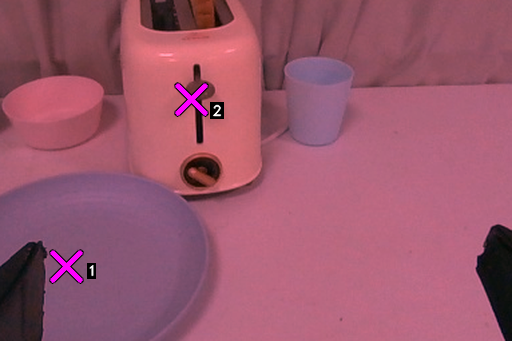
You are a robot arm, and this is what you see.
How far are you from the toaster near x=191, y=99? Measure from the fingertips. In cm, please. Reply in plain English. From the end effector fingertips to the toaster near x=191, y=99 it is 36.9 cm.
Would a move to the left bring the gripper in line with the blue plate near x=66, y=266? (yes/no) yes
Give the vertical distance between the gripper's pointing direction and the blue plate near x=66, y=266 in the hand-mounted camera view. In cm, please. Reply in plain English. In the gripper's frame, the blue plate near x=66, y=266 sits relative to its pointing line, up or down, at 26.2 cm down.
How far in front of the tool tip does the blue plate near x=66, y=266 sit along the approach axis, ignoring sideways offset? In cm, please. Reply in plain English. The fingertips would draw level with the blue plate near x=66, y=266 after a forward move of 25.7 cm.
